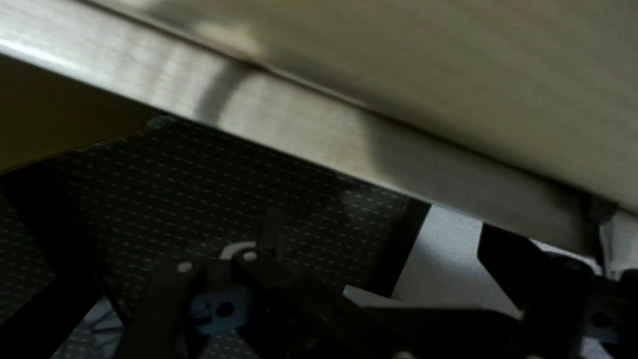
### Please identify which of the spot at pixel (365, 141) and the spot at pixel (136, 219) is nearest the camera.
spot at pixel (365, 141)

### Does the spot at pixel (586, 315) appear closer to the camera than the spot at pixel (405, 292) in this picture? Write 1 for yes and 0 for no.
1

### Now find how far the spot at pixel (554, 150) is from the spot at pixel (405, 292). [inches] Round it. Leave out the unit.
30

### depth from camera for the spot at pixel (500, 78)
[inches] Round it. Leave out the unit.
3

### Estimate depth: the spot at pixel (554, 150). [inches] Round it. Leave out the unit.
3

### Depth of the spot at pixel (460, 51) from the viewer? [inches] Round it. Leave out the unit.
3

